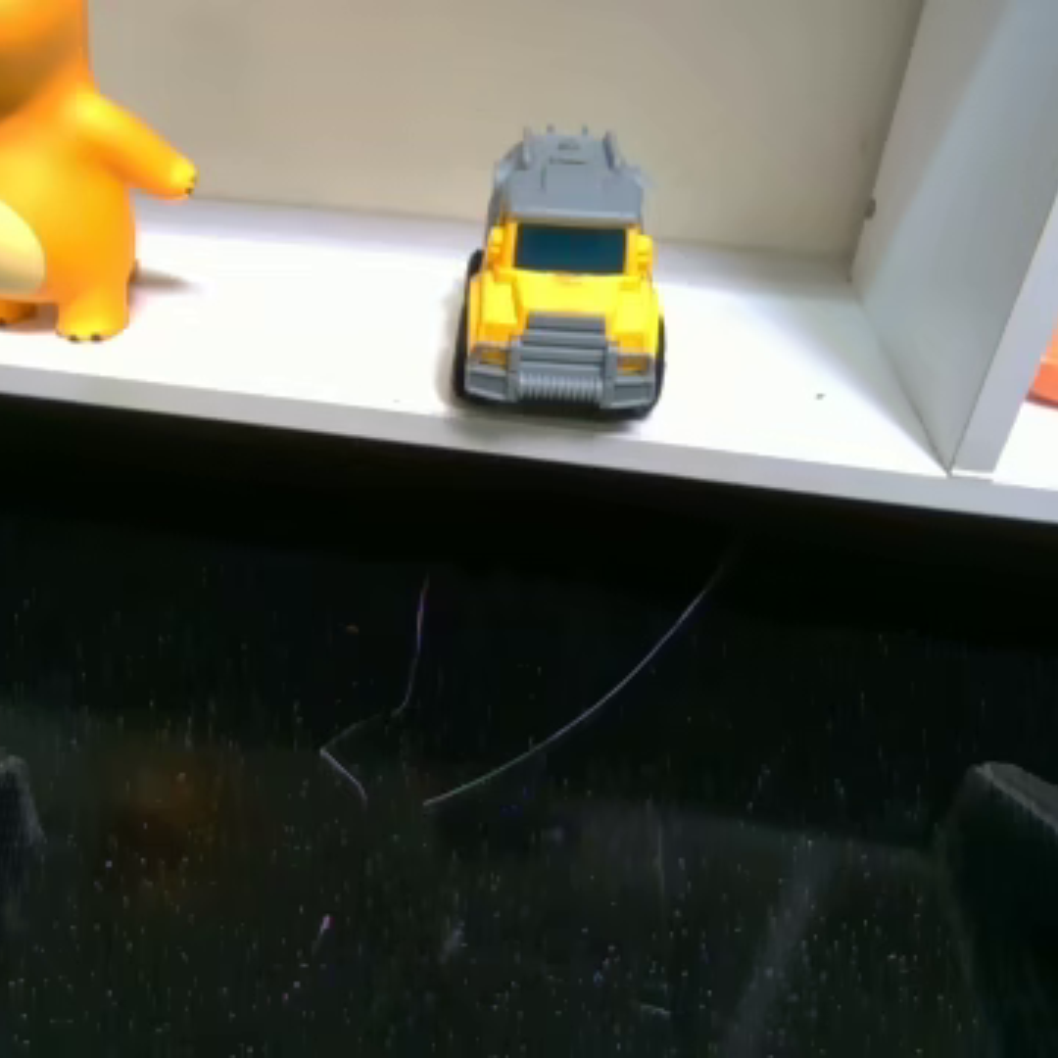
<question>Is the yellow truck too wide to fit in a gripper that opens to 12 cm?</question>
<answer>No.</answer>
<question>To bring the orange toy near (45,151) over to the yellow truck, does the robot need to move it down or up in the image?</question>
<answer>Down.</answer>
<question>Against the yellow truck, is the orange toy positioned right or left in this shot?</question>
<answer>Left.</answer>
